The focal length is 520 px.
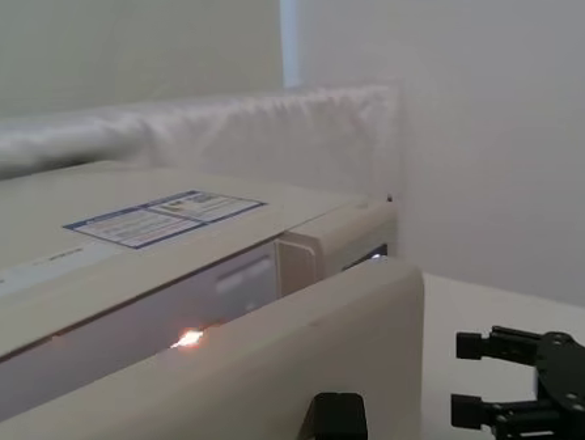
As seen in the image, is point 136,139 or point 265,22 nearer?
point 136,139

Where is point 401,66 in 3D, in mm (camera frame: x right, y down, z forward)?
(180, -254, 853)

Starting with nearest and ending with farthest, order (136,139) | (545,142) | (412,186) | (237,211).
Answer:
(237,211)
(136,139)
(545,142)
(412,186)

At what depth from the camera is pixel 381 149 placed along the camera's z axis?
0.876 m

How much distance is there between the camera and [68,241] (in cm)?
24.9

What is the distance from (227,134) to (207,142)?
32 mm

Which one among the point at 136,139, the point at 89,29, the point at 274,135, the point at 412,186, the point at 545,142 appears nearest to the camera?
the point at 136,139

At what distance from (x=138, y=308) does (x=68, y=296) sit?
0.025m

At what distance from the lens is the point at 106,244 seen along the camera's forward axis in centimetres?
24.2

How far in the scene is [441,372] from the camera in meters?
0.545

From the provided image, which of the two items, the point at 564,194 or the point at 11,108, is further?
the point at 564,194

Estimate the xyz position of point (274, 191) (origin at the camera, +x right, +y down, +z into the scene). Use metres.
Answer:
(-0.011, -0.018, 0.327)

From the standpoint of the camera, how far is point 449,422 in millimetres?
471

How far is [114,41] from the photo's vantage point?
61.5 centimetres

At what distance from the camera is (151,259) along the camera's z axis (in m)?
0.221

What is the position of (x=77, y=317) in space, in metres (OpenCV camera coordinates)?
(-0.071, 0.032, 0.173)

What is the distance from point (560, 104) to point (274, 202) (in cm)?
62.1

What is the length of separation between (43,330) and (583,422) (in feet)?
0.867

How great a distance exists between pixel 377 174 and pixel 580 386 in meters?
0.620

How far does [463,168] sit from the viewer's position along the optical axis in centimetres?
84.5

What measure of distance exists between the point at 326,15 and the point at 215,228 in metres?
0.732

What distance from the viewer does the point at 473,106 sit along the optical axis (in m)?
0.811

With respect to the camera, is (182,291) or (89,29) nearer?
(182,291)
